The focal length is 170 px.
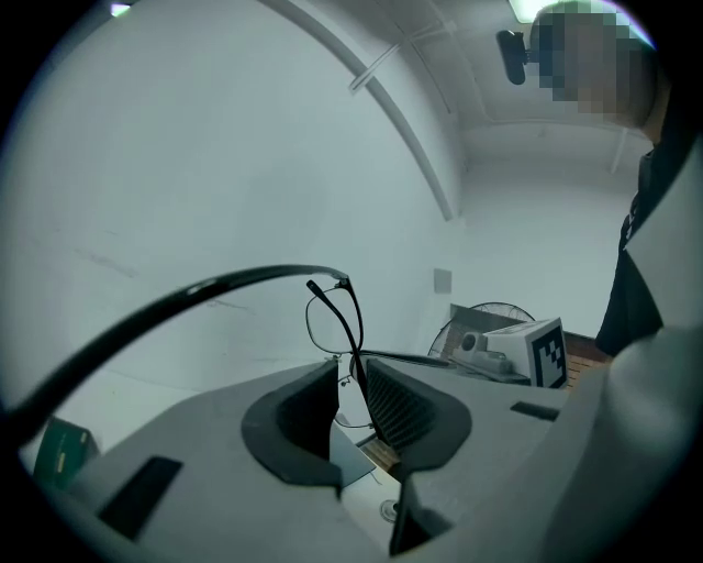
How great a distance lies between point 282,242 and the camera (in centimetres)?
45.9

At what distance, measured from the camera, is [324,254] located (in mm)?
564

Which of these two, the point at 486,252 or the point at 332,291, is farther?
the point at 486,252

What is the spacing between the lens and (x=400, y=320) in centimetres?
102.4

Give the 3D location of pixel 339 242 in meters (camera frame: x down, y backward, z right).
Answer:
(-0.135, -0.600, -0.049)

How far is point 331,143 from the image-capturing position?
1.612 feet

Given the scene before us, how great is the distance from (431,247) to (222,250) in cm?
124.7

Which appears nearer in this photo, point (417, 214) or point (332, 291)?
point (332, 291)

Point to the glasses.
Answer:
[354,351]

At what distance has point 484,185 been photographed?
1.337m

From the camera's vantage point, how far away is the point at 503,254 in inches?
43.38

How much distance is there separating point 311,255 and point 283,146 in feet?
1.152

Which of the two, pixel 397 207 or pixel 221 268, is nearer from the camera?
pixel 221 268

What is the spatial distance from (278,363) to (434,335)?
1252 millimetres

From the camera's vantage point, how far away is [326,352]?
63.8 centimetres

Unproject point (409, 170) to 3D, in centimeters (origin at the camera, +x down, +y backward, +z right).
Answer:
(-63.1, -84.0, 32.6)

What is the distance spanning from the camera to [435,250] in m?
1.253

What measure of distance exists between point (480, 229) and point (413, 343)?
1.191 meters
